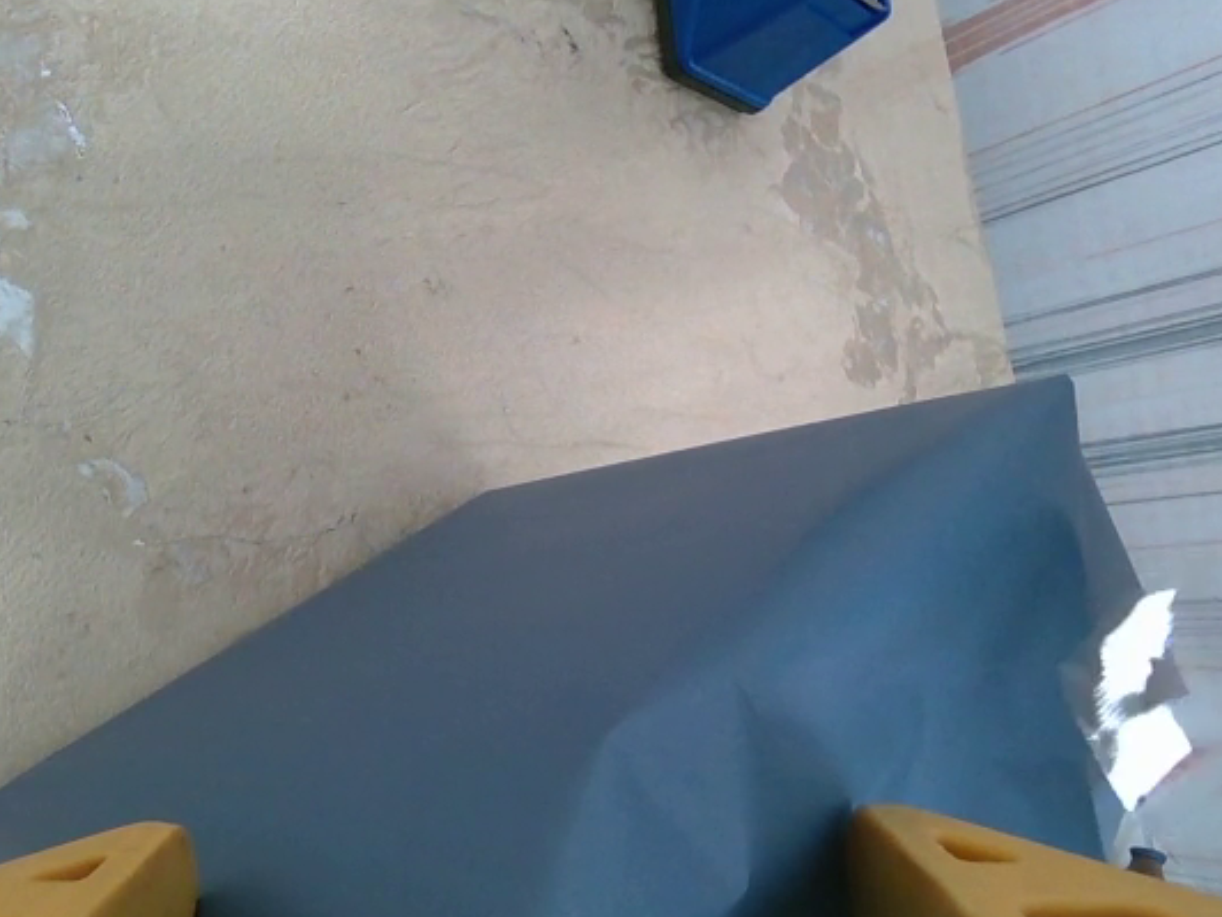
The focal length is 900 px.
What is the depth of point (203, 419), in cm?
20.6
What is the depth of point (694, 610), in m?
0.109
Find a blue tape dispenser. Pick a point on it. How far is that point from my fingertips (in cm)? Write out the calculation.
Where the fingertips would meet: at (510, 854), depth: about 9.4 cm
Blue tape dispenser: at (770, 28), depth: about 31.9 cm
Ahead = object depth - fingertip depth = 31.9 - 9.4 = 22.5 cm
Right of the fingertips: about 9.5 cm
Down from the fingertips: about -21.4 cm
Distance = sqrt(ahead^2 + right^2 + down^2) = sqrt(22.5^2 + 9.5^2 + (-21.4)^2) = 32.5 cm
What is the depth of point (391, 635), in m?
0.151
